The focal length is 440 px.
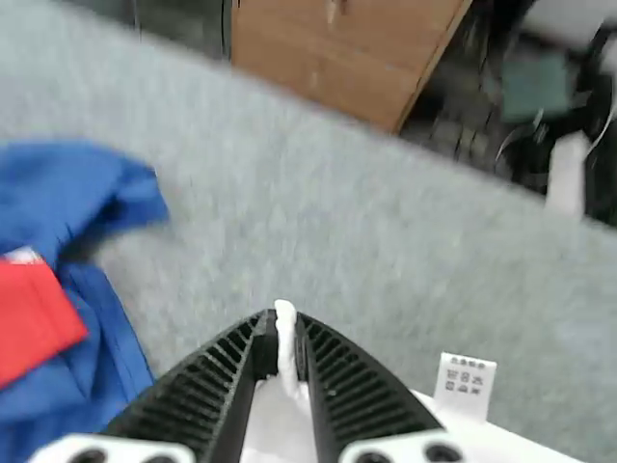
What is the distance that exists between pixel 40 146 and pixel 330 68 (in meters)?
0.95

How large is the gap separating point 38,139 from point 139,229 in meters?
0.10

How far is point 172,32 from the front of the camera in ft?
4.26

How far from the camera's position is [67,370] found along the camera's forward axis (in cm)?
24.4

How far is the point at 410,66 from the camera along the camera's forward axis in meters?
1.04

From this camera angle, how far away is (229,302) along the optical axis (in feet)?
0.99

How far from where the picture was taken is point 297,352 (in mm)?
122

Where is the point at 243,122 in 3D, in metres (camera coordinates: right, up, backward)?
(-0.044, 0.083, -0.349)

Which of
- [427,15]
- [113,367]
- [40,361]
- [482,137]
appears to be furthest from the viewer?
[482,137]

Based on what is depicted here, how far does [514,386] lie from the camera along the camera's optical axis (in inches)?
12.35

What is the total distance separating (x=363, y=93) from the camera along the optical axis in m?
1.16

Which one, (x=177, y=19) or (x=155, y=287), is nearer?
(x=155, y=287)

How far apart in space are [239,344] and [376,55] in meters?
1.05

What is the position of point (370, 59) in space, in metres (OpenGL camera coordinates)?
(0.174, 0.404, -1.063)

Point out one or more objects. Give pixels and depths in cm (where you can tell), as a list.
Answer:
- small care label (465,385)
- wooden cabinet (337,53): 108.3 cm

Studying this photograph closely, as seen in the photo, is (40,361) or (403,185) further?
(403,185)

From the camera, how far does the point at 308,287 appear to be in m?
0.31

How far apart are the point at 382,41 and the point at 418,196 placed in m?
0.78
